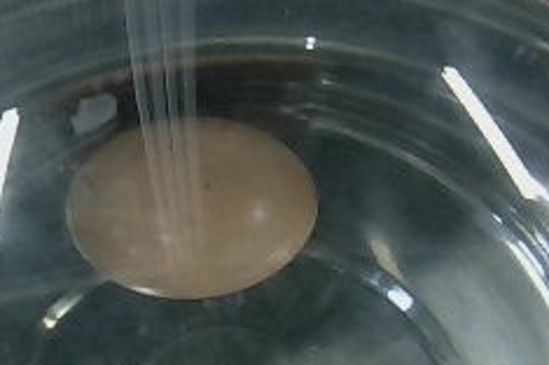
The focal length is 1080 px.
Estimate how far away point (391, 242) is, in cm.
27.3
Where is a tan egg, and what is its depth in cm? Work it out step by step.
Position in the image: (190, 207)
Endpoints: (66, 209), (316, 209)
Apparent size = 316 − 66 = 250 px
Actual size ≈ 6.0 cm
Distance = focal length × actual size / apparent size = 1080 × 6.0 / 250 = 25.9 cm
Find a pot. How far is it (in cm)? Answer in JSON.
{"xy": [248, 195], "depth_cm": 25.5}
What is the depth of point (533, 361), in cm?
27.1
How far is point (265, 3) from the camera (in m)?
0.203
